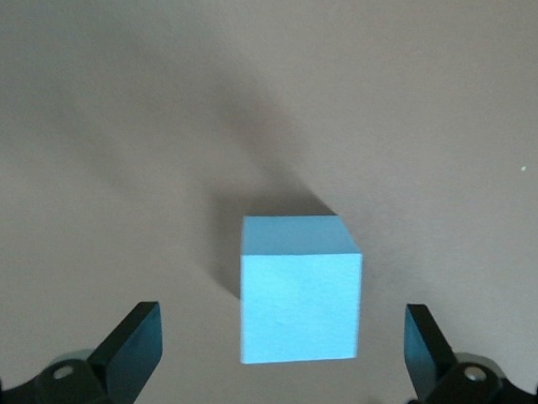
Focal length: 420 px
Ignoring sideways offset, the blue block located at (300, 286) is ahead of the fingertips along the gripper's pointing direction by 4.0 centimetres.
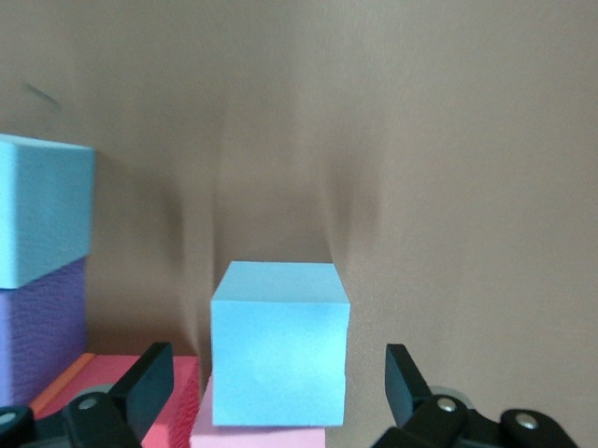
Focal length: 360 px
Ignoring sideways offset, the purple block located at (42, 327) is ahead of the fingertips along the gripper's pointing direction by 0.8 centimetres.
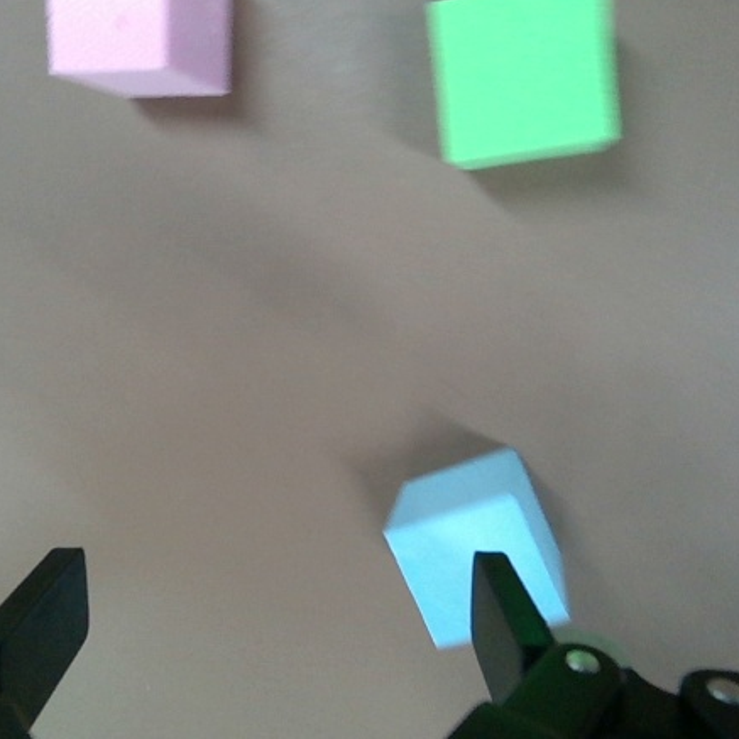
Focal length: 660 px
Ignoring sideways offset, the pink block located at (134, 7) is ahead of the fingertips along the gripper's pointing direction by 13.7 centimetres.
